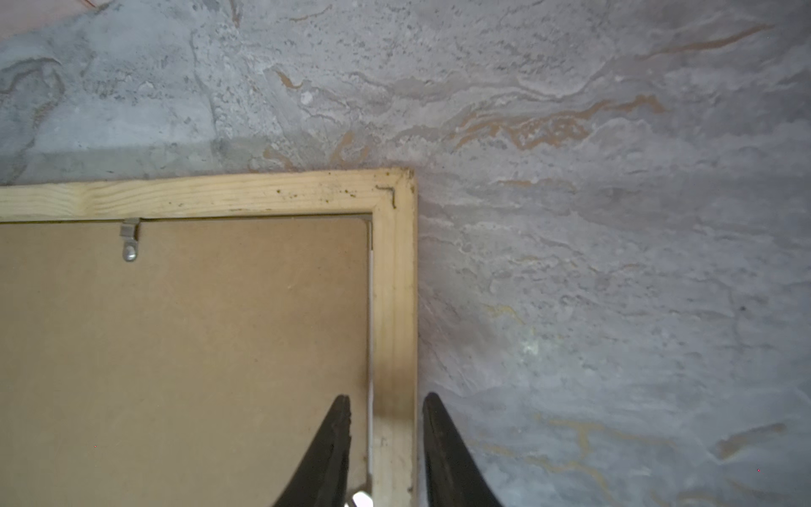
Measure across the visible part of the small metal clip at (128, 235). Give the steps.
Physical size ~ 2.0 cm
Endpoints: (127, 261), (130, 218)
Size in the image = sqrt((130 - 127)**2 + (261 - 218)**2) = 43 px
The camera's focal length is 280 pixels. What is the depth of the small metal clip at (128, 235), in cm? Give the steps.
Distance from the camera = focal length * physical size / size in the image = 280 * 2.0 / 43 = 13.0 cm
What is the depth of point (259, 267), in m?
0.125
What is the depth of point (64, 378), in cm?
14.1
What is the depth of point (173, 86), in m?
0.140
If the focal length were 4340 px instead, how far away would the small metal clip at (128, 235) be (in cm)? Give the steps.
Distance from the camera = focal length * physical size / size in the image = 4340 * 2.0 / 43 = 201.9 cm
